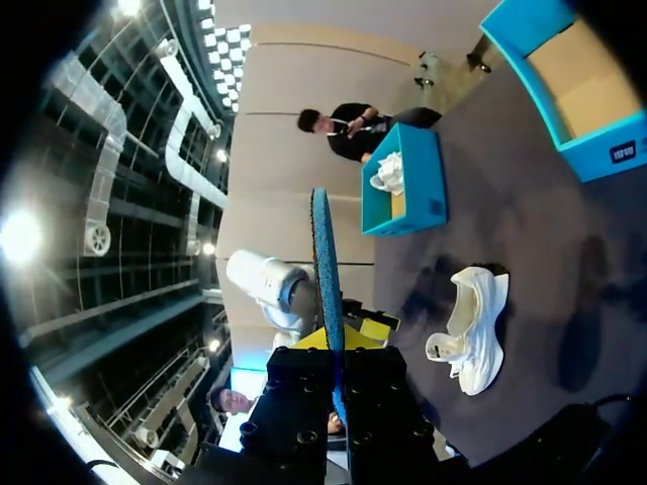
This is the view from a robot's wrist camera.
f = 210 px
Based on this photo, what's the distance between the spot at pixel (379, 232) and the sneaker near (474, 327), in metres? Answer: Approx. 0.5 m.
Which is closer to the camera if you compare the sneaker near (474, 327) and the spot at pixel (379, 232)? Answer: The sneaker near (474, 327).
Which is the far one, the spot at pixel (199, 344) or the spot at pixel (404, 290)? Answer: The spot at pixel (199, 344).
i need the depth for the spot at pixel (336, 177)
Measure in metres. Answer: Approx. 2.0 m.
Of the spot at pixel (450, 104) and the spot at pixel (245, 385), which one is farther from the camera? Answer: The spot at pixel (245, 385).
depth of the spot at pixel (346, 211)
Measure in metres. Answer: Approx. 2.0 m.
